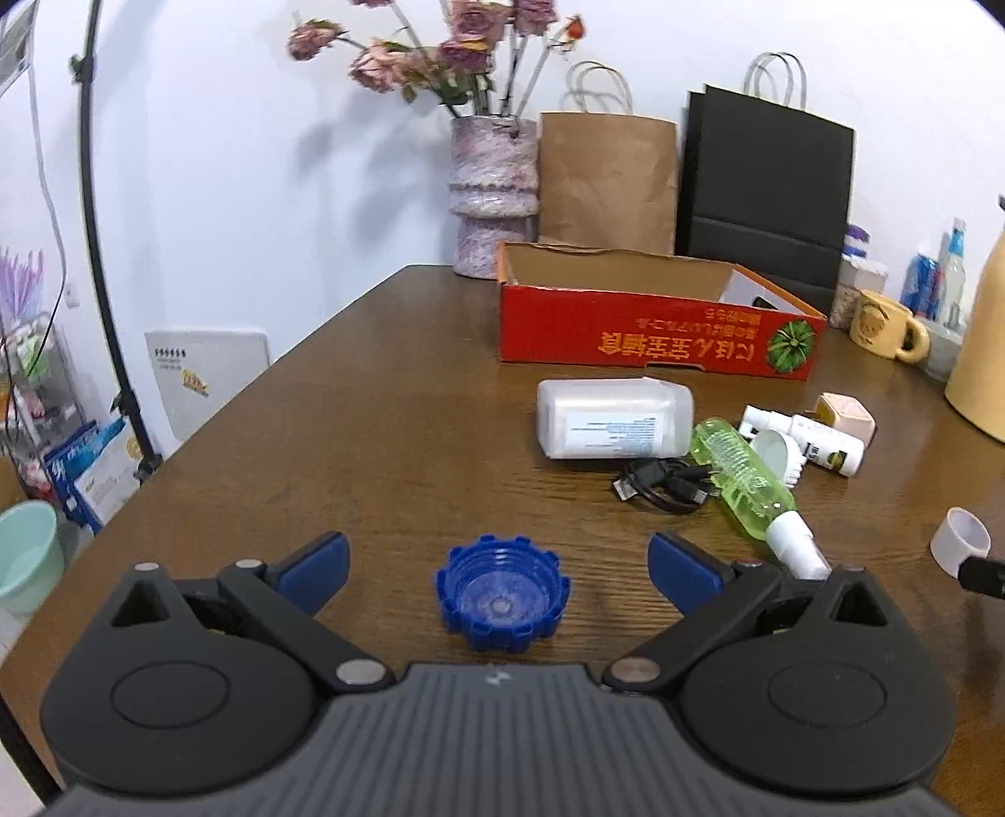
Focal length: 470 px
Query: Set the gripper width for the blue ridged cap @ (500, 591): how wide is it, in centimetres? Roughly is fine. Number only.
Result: 5
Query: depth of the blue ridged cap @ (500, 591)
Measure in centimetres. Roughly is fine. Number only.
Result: 19
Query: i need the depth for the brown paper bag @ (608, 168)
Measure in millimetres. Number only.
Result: 601
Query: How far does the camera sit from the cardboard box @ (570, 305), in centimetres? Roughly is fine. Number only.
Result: 38
